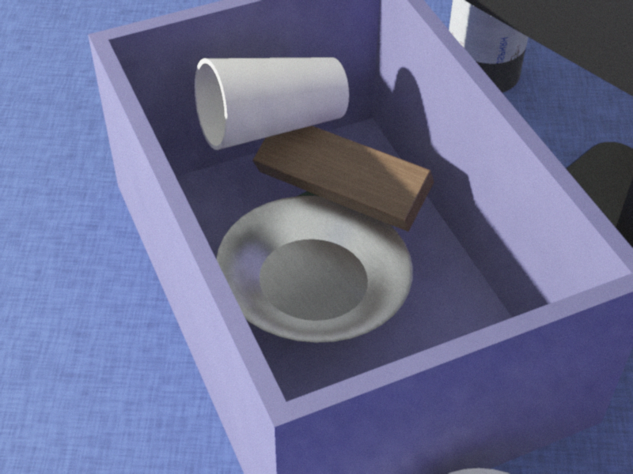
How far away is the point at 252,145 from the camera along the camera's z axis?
0.947 meters

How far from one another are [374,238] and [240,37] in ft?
0.655

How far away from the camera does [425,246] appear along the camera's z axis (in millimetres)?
881

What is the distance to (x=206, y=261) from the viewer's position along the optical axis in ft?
2.140

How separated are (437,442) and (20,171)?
18.86 inches

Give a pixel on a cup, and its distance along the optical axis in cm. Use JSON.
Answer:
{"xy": [267, 96], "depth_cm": 79.3}

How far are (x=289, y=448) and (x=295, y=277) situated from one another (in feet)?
0.744

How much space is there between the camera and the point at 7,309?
0.838 metres

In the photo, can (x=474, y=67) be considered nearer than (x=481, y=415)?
No

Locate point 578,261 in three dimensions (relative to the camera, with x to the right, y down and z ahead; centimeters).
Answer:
(17.9, 1.6, 70.7)

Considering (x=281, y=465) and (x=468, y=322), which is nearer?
(x=281, y=465)

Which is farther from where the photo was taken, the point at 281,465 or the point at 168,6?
the point at 168,6

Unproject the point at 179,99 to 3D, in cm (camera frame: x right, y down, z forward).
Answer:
(-11.6, -11.6, 87.1)

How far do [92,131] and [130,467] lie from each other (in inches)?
14.20

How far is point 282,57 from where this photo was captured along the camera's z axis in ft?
2.902

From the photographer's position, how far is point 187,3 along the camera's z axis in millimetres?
1108

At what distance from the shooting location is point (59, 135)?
0.972 meters

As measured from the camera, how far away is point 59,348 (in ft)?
2.668
